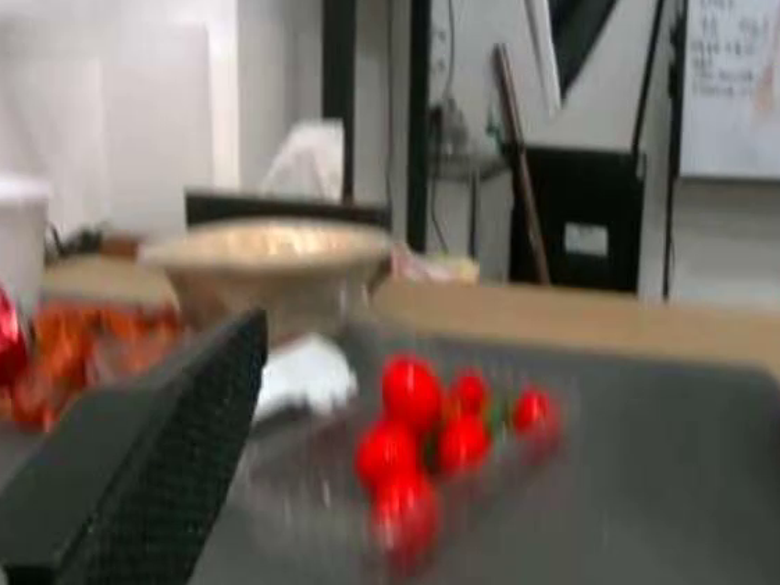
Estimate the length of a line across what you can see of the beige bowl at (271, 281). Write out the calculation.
Physical size ≈ 15.5 cm
Edges: (171, 281), (371, 281)
Size in pixels = 371 − 171 = 200 px
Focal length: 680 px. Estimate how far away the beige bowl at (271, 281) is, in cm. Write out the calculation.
Depth = focal length × physical size ÷ size in pixels = 680 × 15.5 ÷ 200 = 52.7 cm
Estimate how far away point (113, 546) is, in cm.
7.4
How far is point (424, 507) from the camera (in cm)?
29.4
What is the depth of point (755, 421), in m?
0.489
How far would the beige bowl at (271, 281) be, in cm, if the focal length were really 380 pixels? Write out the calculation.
Depth = focal length × physical size ÷ size in pixels = 380 × 15.5 ÷ 200 = 29.4 cm
